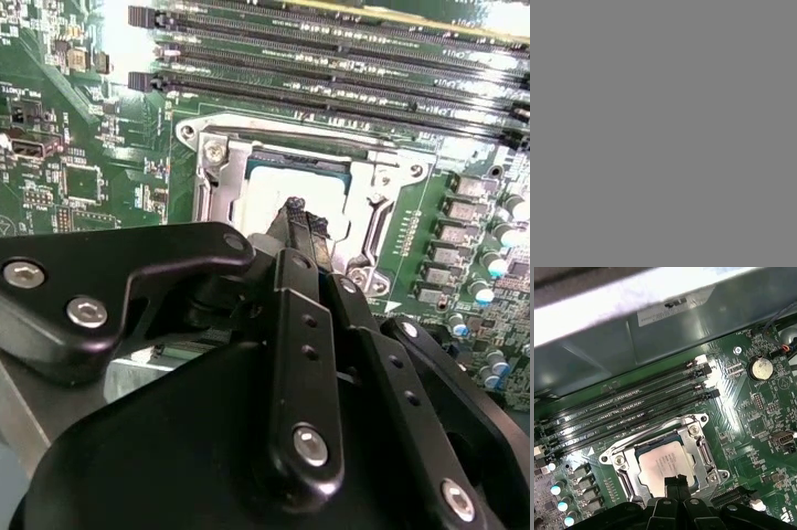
(1) Please determine how far apart the metal-framed socket located at <616, 459> and the cpu located at <662, 458> are.
A: 3.9 centimeters
B: 31.5 centimeters
C: 15.7 centimeters
D: 7.8 centimeters
Solution: A
(2) point <698, 315> further than 20 centimeters from cam
A: No
B: Yes
Solution: A
(3) The coin battery located at <759, 367> is how far from point <733, 507>?
A: 9.4 centimeters
B: 13.5 centimeters
C: 27.6 centimeters
D: 19.3 centimeters
Solution: B
(4) How far does point <539, 445> sit from point <716, 411>?
A: 15.0 centimeters
B: 6.9 centimeters
Solution: A
(5) Along the viewing direction, how far away is the cpu located at <662, 458>?
A: 18.5 centimeters
B: 32.9 centimeters
Solution: A
(6) In this photo, does point <603, 384> lie less than 8.1 centimeters from the point the shot was taken from?
A: Yes
B: No
Solution: B
(7) How far does the metal-framed socket located at <616, 459> lie from the point of view of this shot?
A: 18.4 centimeters
B: 8.4 centimeters
Solution: A
